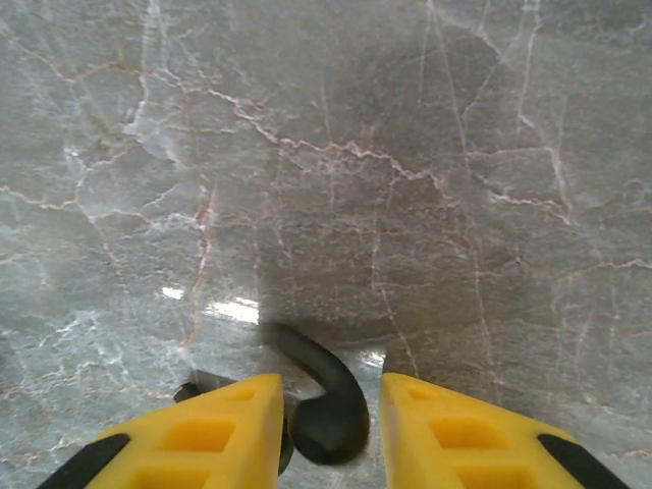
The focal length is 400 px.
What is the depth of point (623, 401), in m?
0.08
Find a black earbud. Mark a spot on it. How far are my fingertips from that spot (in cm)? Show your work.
Where the fingertips would meet: at (331, 391), depth ≈ 9.3 cm
Black earbud: at (329, 423), depth ≈ 9.1 cm
Ahead = object depth − fingertip depth = 9.1 − 9.3 = -0.2 cm
Right of the fingertips ≈ 0.0 cm
Down from the fingertips ≈ 0.7 cm
Straight-line distance = √(ahead² + right² + down²) = √((-0.2)² + 0.0² + 0.7²) = 0.7 cm
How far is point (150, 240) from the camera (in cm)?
9.3
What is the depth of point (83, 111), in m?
0.09
